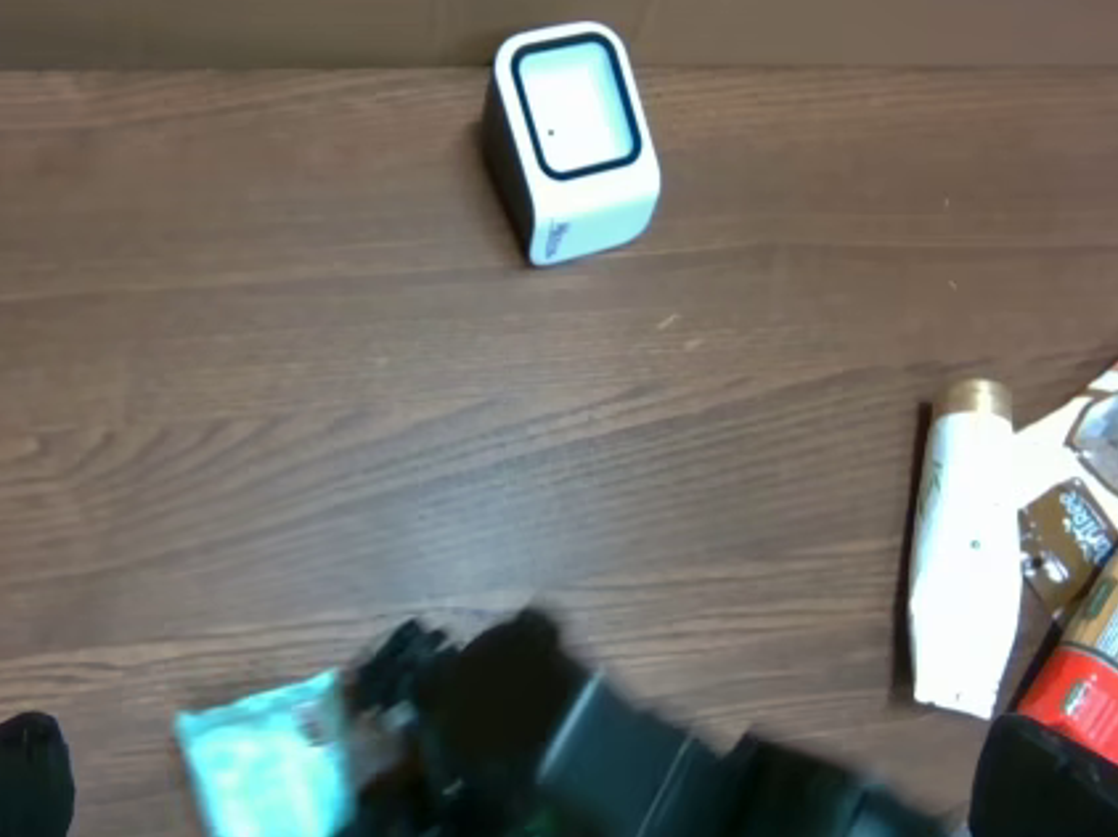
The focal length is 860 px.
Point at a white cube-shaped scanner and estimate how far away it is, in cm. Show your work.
Pixel: (565, 136)
Edges: (535, 29), (596, 249)
Size in pixels = √((596 - 535)² + (249 - 29)²) = 228 px
True size ≈ 13.8 cm
Depth = focal length × true size / size in pixels = 860 × 13.8 / 228 = 52.1 cm
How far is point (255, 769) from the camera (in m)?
0.44
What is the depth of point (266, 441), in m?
0.51
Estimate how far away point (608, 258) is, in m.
0.59
